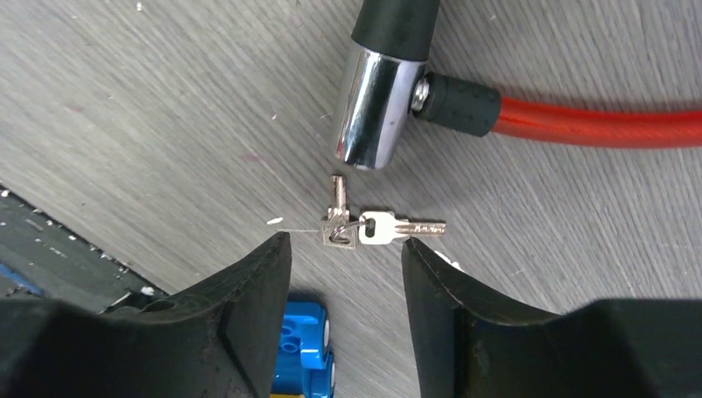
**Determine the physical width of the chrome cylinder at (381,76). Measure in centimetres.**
2.3 cm.

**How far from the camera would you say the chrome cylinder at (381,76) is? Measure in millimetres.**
106 mm.

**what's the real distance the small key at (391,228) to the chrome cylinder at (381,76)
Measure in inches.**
3.2 in.

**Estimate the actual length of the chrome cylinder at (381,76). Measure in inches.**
1.5 in.

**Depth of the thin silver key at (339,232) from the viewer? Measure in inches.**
6.9 in.

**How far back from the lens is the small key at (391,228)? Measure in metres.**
0.170 m.

